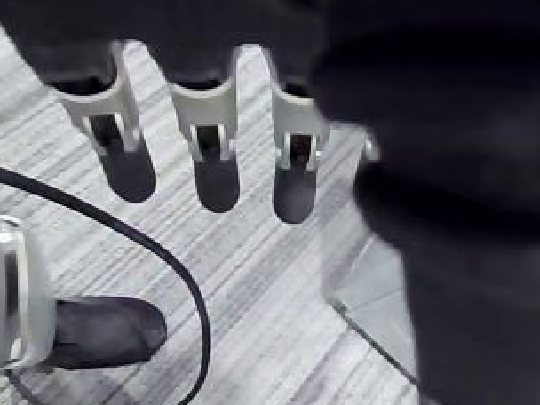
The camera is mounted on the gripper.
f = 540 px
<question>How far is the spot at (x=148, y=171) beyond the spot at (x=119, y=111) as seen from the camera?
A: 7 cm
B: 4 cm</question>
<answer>A</answer>
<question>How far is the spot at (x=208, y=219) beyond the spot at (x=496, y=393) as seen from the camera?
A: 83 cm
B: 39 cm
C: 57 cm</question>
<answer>C</answer>
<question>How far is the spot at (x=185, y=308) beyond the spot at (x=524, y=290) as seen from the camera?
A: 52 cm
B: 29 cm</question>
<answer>A</answer>
